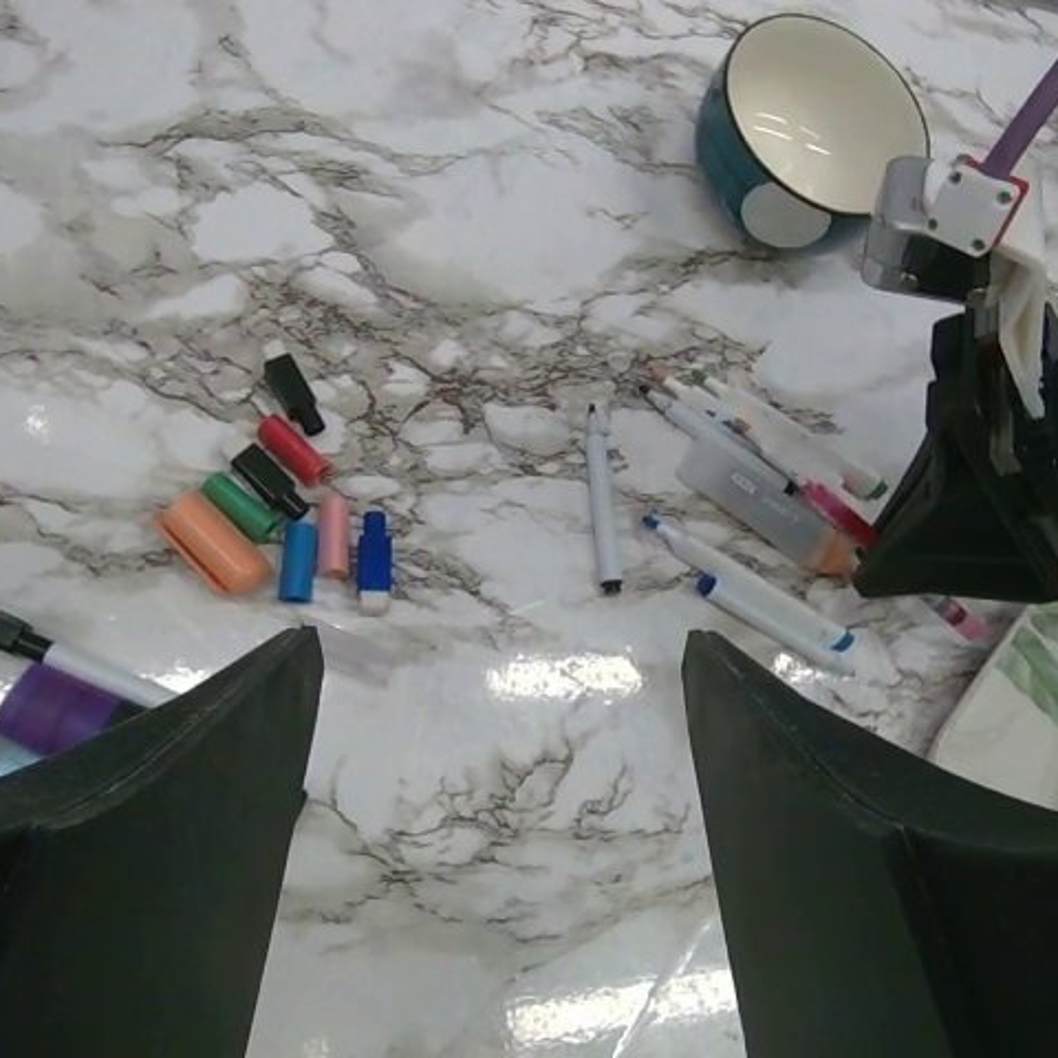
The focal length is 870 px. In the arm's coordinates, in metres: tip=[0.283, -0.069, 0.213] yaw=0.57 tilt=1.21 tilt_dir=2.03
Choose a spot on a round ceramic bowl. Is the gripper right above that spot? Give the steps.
Round ceramic bowl: pixel (810, 111)
Going straight down, the gripper lands at: (374, 747)
Offset right in the picture ≈ 0.202 m
Offset up in the picture ≈ 0.329 m
Picture right, in the arm's axes = (cos(yaw), sin(yaw)) = (cos(0.57), sin(0.57)) = (0.842, 0.540)
Picture up, in the arm's axes = (-sin(yaw), cos(yaw)) = (-0.540, 0.842)
Move = offset right × picture right + offset up × picture up = 0.202 × (0.842, 0.540) + 0.329 × (-0.540, 0.842) = (-0.008, 0.386) m
New position = tip + move = (0.283, -0.069) + (-0.008, 0.386) = (0.275, 0.317) m
Length of the move = √((-0.008)² + 0.386²) = 0.386 m
Lined up (within 0.02 m)? 0.386 ≥ 0.02, so no
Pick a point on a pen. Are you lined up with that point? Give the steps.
Pen: pixel (600, 474)
Going straight down, the gripper lands at: (374, 747)
Offset right in the picture ≈ 0.091 m
Offset up in the picture ≈ 0.119 m
Picture right, in the arm's axes = (cos(yaw), sin(yaw)) = (cos(0.57), sin(0.57)) = (0.842, 0.540)
Picture up, in the arm's axes = (-sin(yaw), cos(yaw)) = (-0.540, 0.842)
Move = offset right × picture right + offset up × picture up = 0.091 × (0.842, 0.540) + 0.119 × (-0.540, 0.842) = (0.012, 0.149) m
New position = tip + move = (0.283, -0.069) + (0.012, 0.149) = (0.295, 0.080) m
Length of the move = √(0.012² + 0.149²) = 0.149 m
Lined up (within 0.02 m)? 0.149 ≥ 0.02, so no
